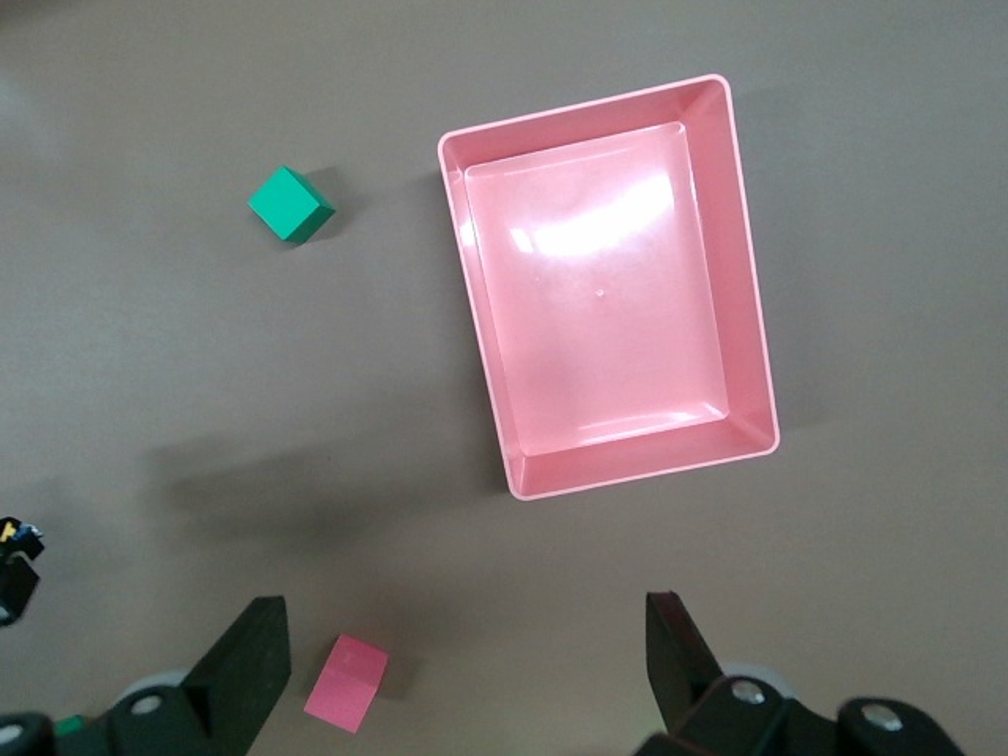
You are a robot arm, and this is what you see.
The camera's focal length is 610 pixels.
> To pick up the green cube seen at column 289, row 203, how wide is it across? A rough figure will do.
0.06 m
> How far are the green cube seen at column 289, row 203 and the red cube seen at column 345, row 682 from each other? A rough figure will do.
0.48 m
